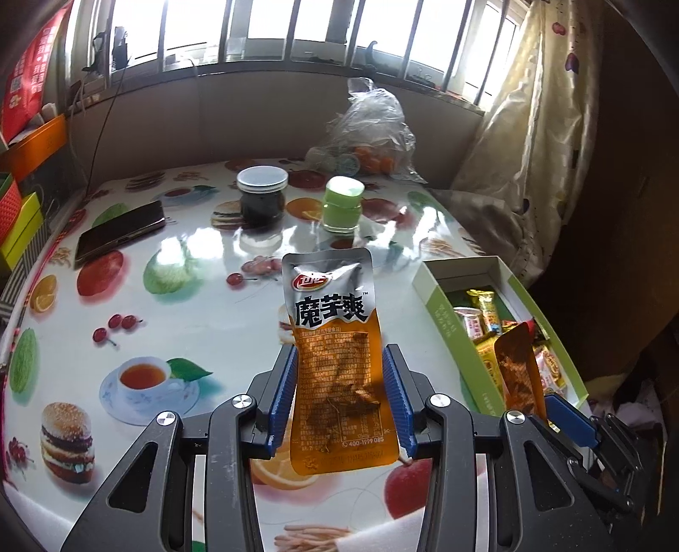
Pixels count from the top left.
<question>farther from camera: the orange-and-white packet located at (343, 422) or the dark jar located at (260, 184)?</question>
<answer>the dark jar</answer>
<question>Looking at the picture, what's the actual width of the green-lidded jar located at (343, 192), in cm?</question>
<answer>around 5.1 cm</answer>
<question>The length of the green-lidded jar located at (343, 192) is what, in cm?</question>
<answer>around 7.7 cm</answer>
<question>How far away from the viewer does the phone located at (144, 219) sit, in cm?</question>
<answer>around 29.8 cm</answer>
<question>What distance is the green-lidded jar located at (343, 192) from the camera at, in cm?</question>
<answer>around 31.4 cm</answer>
